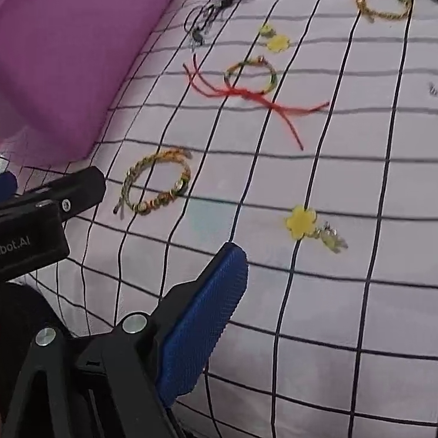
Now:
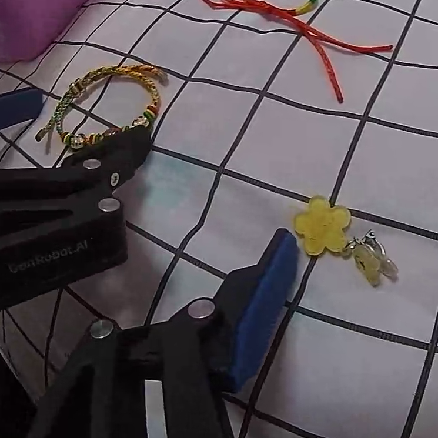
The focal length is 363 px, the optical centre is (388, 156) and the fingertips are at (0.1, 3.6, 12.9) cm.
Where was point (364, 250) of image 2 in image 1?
[324, 234]
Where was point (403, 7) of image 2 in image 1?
[335, 67]
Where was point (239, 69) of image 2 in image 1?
[237, 140]
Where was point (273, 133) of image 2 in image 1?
[266, 177]
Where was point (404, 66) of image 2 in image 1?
[338, 114]
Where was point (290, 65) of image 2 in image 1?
[268, 131]
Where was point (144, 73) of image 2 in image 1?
[175, 154]
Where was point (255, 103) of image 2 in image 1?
[253, 161]
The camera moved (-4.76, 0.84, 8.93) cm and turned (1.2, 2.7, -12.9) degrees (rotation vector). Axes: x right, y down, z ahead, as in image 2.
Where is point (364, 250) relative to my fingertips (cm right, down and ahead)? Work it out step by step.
Same point in image 1: (324, 234)
Lens distortion: small
With the camera's turn undone = (324, 234) rotated by (-1.2, -2.7, 12.9) degrees = (289, 224)
Parallax in x = 289 - 364 = -75 px
Pixels from centre = 289 - 388 = -99 px
Depth = (focal length * move right - pixels from centre * move ahead) / parallax = (363 * (-4.76) - (-99) * 8.93) / (-75) = (-1727.88 - (-884.07)) / (-75) = -843.81 / (-75) = 11.3 cm
Right of the camera = (x - centre x) * depth / focal length = (364 - 388) * 11.3 / 363 = -0.7 cm
Down from the camera = (y - centre y) * depth / focal length = (250 - 156) * 11.3 / 363 = 2.9 cm
Offset = (right, down, depth) - fingertips = (-0.7, 2.9, 11.3) - (0.1, 3.6, 12.9) = (-0.8, -0.7, -1.6) cm
Between the fingers? maybe
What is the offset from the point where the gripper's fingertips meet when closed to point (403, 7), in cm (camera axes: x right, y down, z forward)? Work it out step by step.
Same point in image 1: (335, 67)
Lens distortion: significant, but it mostly cancels in the depth
With the camera's turn undone = (335, 67) rotated by (-1.2, -2.7, 12.9) degrees = (338, 63)
Parallax in x = 338 - 403 = -65 px
Pixels from centre = 338 - 388 = -50 px
Depth = (focal length * move right - pixels from centre * move ahead) / parallax = (363 * (-4.76) - (-50) * 8.93) / (-65) = (-1727.88 - (-446.5)) / (-65) = -1281.38 / (-65) = 19.7 cm
Right of the camera: about 0.9 cm
Down from the camera: about -8.6 cm
Offset = (right, down, depth) - fingertips = (0.9, -8.6, 19.7) - (0.1, 3.6, 12.9) = (0.8, -12.2, 6.8) cm
Between the fingers? no
